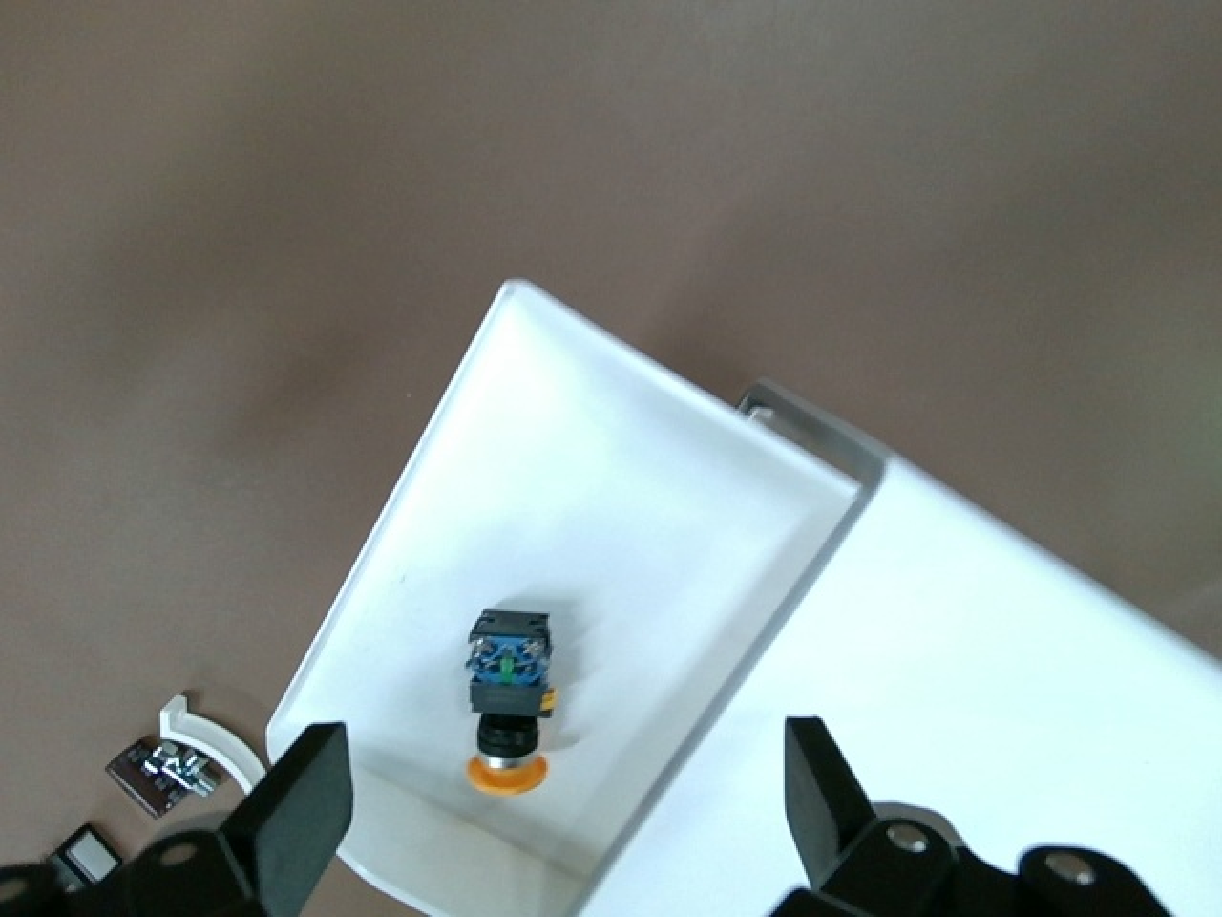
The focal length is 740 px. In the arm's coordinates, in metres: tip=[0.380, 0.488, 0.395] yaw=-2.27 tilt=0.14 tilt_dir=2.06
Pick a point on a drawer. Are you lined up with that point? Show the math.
Drawer: at (573, 516)
Spot straight below the gripper: (608, 494)
Error right in the picture ≈ -0.017 m
Error up in the picture ≈ -0.011 m
Picture right, in the arm's axes = (cos(yaw), sin(yaw)) = (cos(-2.27), sin(-2.27)) = (-0.644, -0.765)
Picture up, in the arm's axes = (-sin(yaw), cos(yaw)) = (0.765, -0.644)
Move = error right · picture right + error up · picture up = -0.017 · (-0.644, -0.765) + (-0.011) · (0.765, -0.644) = (0.003, 0.020) m
Target = tip + move = (0.380, 0.488) + (0.003, 0.020) = (0.383, 0.508) m
Distance to move = √(0.003² + 0.020²) = 0.02022 m
Lined up (within 0.02 m)? 0.02022 ≥ 0.02, so no
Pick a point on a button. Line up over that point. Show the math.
Button: at (508, 698)
Spot straight below the gripper: (608, 494)
Error right in the picture ≈ -0.044 m
Error up in the picture ≈ -0.087 m
Picture right, in the arm's axes = (cos(yaw), sin(yaw)) = (cos(-2.27), sin(-2.27)) = (-0.644, -0.765)
Picture up, in the arm's axes = (-sin(yaw), cos(yaw)) = (0.765, -0.644)
Move = error right · picture right + error up · picture up = -0.044 · (-0.644, -0.765) + (-0.087) · (0.765, -0.644) = (-0.038, 0.090) m
Target = tip + move = (0.380, 0.488) + (-0.038, 0.090) = (0.342, 0.578) m
Distance to move = √((-0.038)² + 0.090²) = 0.098 m
Lined up to begin with (within 0.02 m)? 0.098 ≥ 0.02, so no
